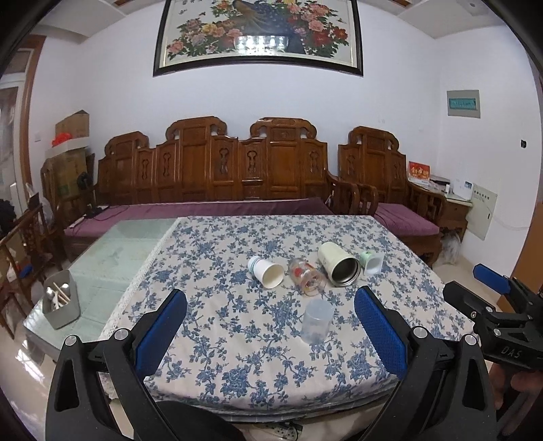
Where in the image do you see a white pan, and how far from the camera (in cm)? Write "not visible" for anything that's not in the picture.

not visible

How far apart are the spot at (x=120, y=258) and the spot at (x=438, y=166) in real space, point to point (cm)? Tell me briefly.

Estimated: 269.1 centimeters.

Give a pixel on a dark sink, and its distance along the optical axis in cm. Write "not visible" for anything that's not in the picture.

not visible

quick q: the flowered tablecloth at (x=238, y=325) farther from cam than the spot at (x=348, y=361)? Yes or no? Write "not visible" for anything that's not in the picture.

yes

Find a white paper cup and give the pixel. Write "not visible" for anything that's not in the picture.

(x=266, y=271)

